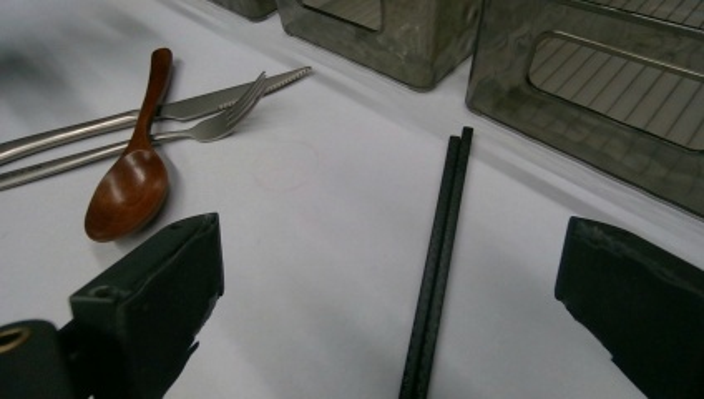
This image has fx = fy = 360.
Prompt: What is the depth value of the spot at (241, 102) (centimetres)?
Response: approx. 23.4 cm

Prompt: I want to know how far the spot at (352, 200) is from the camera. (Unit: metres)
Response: approx. 0.190 m

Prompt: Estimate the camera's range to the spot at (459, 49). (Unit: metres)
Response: approx. 0.236 m

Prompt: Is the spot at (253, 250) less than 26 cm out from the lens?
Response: yep

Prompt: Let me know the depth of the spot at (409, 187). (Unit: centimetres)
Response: approx. 19.1 cm

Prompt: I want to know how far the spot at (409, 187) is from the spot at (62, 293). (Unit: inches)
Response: approx. 7.1 in

